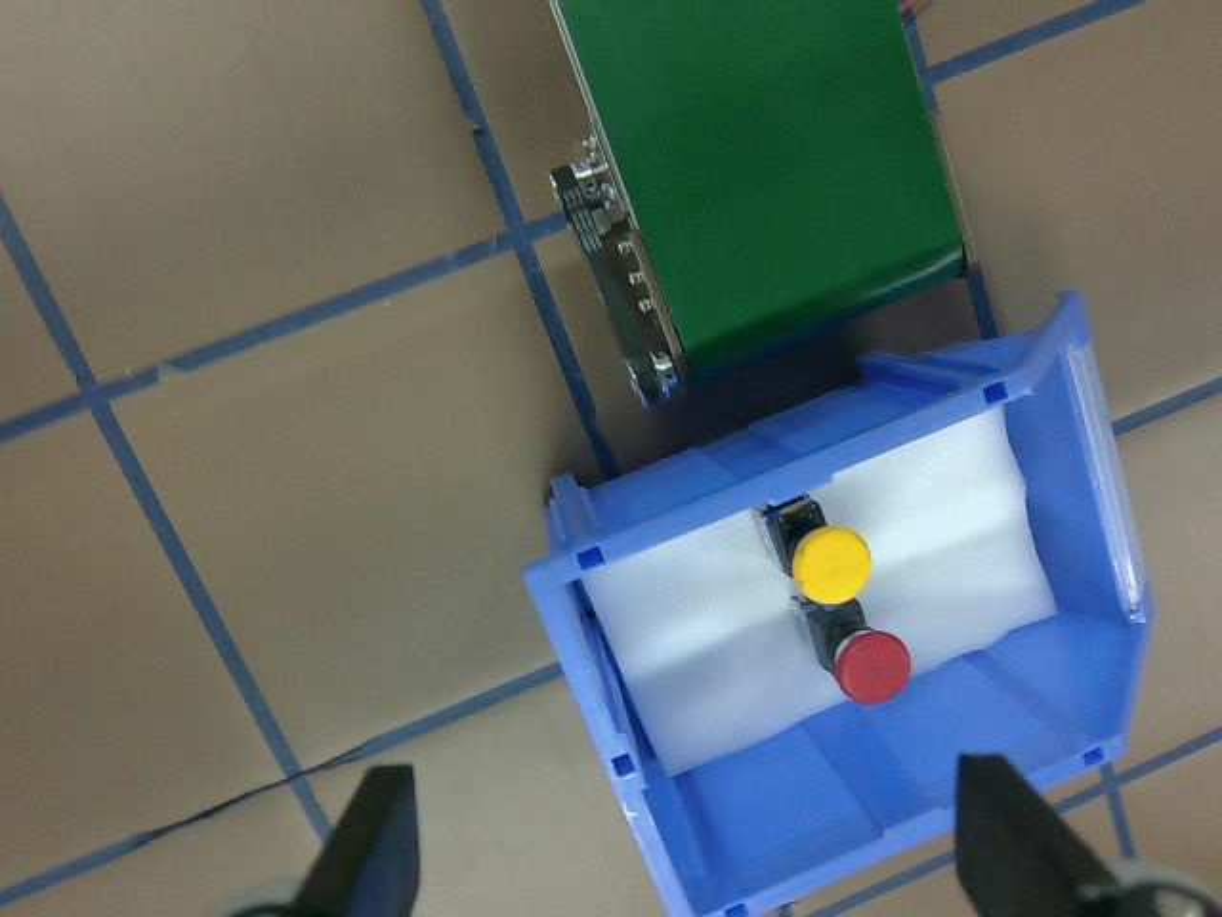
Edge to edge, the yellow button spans 39mm.
